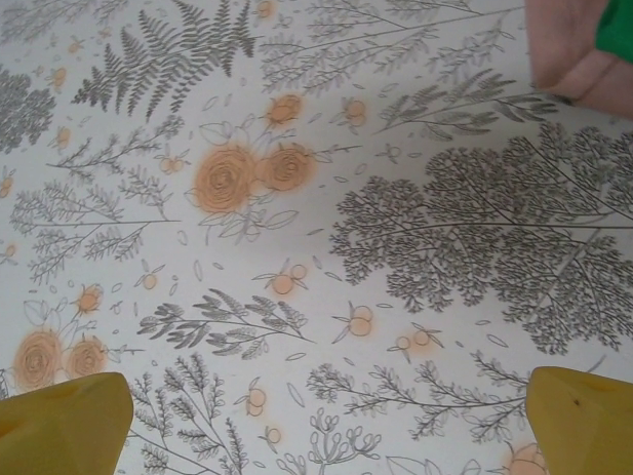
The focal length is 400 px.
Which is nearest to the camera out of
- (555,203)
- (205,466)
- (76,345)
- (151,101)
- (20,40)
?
(555,203)

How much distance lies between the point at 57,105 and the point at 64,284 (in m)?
0.148

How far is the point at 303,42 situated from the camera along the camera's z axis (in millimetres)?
251

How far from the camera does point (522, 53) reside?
20.3cm

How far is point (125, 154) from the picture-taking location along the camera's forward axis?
0.279 metres

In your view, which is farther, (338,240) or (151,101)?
(151,101)

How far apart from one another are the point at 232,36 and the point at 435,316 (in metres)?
0.224

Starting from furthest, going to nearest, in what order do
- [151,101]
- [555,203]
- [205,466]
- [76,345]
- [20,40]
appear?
1. [20,40]
2. [151,101]
3. [76,345]
4. [205,466]
5. [555,203]

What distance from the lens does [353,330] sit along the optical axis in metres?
0.199

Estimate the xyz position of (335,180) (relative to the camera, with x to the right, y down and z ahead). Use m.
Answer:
(0.011, -0.032, 0.222)

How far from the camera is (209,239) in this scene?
0.240 meters

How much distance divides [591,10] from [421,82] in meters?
0.082

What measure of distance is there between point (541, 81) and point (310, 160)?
0.410ft

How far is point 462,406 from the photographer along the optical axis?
17.6 cm

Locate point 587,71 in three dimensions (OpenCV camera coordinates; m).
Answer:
(0.115, -0.070, 0.165)

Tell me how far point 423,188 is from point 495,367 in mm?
91

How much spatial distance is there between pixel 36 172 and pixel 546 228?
34.5 cm

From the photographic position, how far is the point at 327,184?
0.223 meters

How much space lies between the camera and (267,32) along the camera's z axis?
0.262 m

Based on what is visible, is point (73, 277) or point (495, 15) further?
point (73, 277)

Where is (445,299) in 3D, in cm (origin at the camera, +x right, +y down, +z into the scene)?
(6.1, 2.9, 18.8)

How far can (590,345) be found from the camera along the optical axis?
0.541 feet

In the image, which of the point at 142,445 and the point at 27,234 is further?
the point at 27,234
